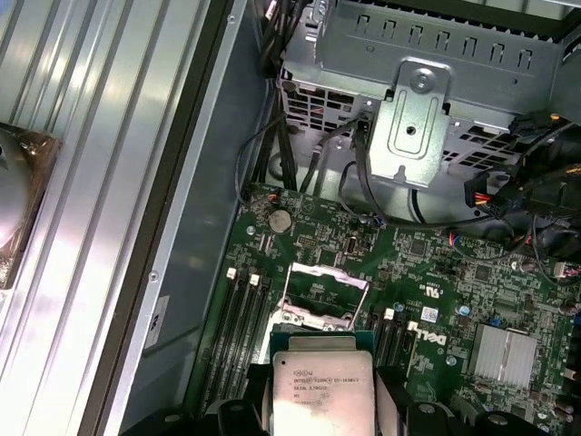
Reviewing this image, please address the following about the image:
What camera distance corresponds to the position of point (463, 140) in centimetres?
27.5

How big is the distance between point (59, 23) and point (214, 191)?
0.31 m

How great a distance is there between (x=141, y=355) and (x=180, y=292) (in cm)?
6.9

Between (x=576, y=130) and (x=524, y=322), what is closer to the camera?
(x=576, y=130)

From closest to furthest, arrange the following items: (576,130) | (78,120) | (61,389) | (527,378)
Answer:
(576,130), (527,378), (61,389), (78,120)

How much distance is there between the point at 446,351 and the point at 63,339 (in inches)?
14.11

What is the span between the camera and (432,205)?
1.082 ft

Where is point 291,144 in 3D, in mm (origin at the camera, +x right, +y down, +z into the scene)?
(3, -76, 347)

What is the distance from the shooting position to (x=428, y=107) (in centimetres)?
24.3

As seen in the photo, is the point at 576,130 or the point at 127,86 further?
the point at 127,86

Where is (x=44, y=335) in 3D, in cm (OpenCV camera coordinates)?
(-24.1, 11.1, 35.0)

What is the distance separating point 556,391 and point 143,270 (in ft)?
1.11

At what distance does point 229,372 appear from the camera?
0.31 meters

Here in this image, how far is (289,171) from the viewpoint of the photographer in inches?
13.37

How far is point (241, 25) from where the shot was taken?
0.616 feet

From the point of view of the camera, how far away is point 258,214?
1.067 feet

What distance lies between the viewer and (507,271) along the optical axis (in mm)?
308
